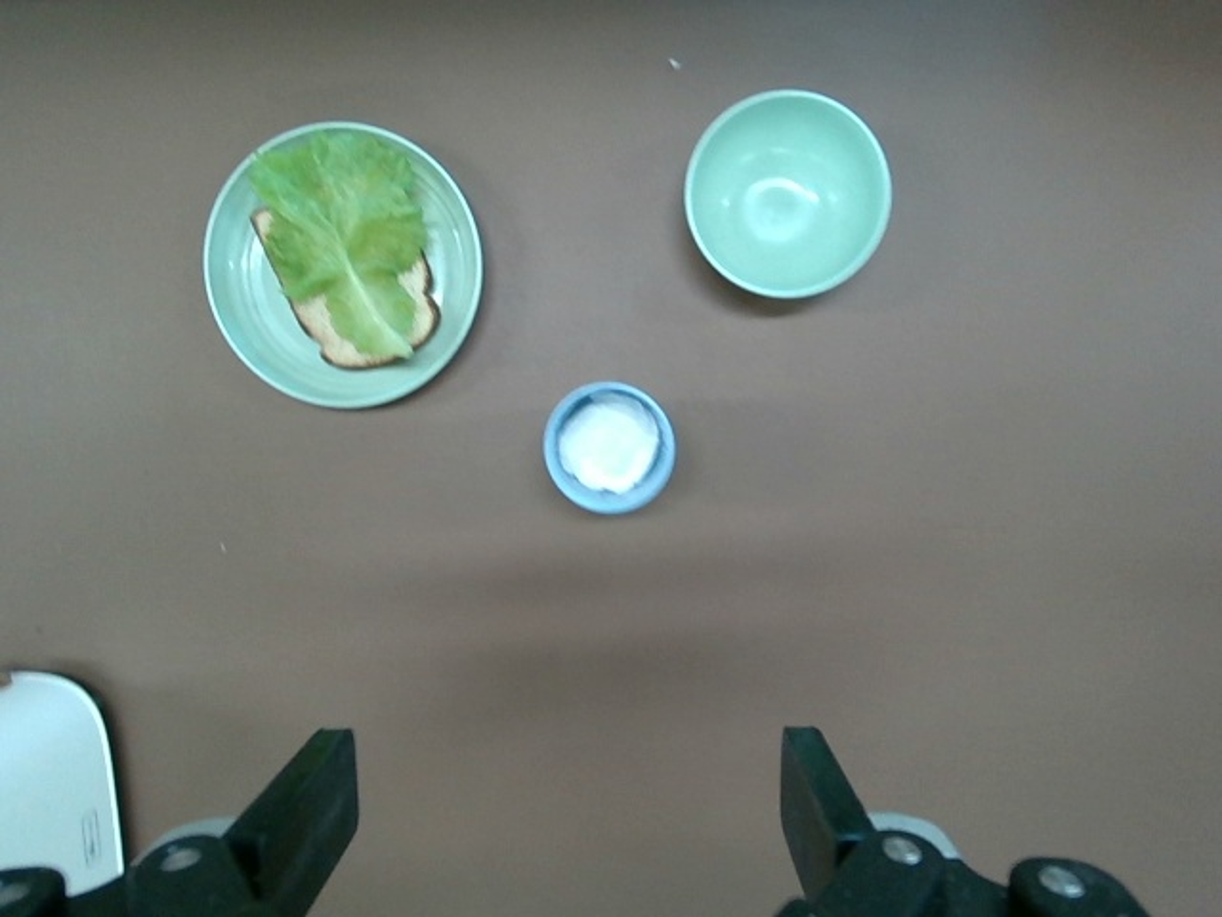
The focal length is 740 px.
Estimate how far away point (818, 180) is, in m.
0.522
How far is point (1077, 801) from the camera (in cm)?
56.8
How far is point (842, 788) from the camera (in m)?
0.125
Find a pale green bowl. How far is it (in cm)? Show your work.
Position in the image: (787, 190)
Edge pixels: (788, 90), (788, 297)
Span in pixels = 297 - 90 = 207 px
Real span ≈ 13.4 cm
Depth = focal length × real span / span in pixels = 740 × 13.4 / 207 = 47.9 cm
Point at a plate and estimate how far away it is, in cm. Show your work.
Position in the image: (256, 319)
Edge pixels: (342, 123), (342, 407)
Span in pixels = 407 - 123 = 284 px
Real span ≈ 19.9 cm
Depth = focal length × real span / span in pixels = 740 × 19.9 / 284 = 51.9 cm
